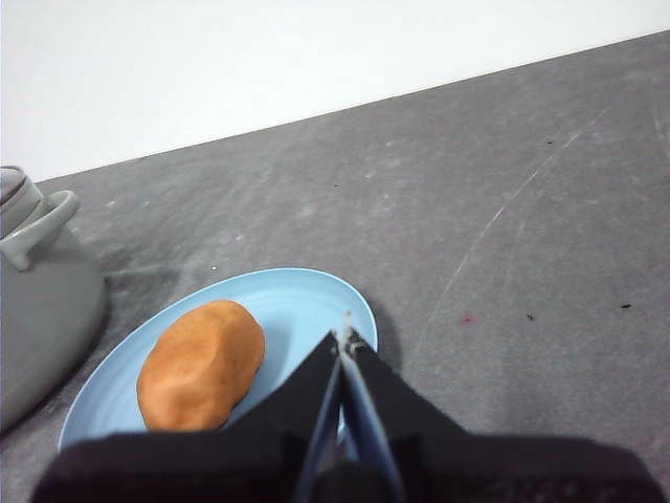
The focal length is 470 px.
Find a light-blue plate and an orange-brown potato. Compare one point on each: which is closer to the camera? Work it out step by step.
Light-blue plate: at (296, 304), depth ≈ 35.5 cm
Orange-brown potato: at (201, 366), depth ≈ 25.5 cm
Comparison: 25.5 < 35.5
Answer: orange-brown potato
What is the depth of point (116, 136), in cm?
85.8
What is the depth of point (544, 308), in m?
0.29
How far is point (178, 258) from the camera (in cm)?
48.6
